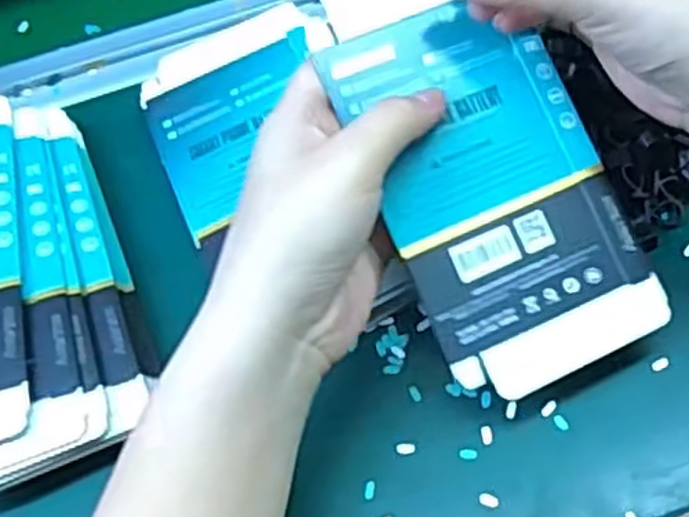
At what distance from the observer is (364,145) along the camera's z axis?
0.303m

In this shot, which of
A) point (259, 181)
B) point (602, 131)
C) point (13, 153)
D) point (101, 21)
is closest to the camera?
point (259, 181)

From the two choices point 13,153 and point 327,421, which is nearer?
point 327,421

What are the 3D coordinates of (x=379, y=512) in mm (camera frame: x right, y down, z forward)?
(15, 100, 347)

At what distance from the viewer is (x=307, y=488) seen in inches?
14.17

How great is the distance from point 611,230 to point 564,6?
9.2cm

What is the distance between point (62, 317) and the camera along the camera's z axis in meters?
0.382

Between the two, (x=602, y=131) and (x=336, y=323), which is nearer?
(x=336, y=323)

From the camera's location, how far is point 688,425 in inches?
13.20

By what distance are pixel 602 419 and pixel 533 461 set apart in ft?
0.108

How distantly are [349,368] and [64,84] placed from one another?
231 millimetres

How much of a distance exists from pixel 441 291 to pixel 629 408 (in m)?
0.093

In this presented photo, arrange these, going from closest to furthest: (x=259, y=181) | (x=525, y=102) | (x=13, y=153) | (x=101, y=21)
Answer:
1. (x=259, y=181)
2. (x=525, y=102)
3. (x=13, y=153)
4. (x=101, y=21)

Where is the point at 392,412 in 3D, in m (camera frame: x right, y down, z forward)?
(0.021, 0.064, 0.366)

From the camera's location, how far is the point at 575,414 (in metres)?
0.347

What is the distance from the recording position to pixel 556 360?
1.074ft

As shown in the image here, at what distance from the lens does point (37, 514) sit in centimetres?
39.1

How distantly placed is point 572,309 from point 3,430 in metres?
0.223

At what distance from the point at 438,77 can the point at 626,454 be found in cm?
16.8

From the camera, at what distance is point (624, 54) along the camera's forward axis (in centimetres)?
29.1

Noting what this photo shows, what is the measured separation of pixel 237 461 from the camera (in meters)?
0.296

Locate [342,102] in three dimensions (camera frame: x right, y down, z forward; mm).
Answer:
(0, -61, 338)

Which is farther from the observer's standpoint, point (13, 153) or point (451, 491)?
point (13, 153)
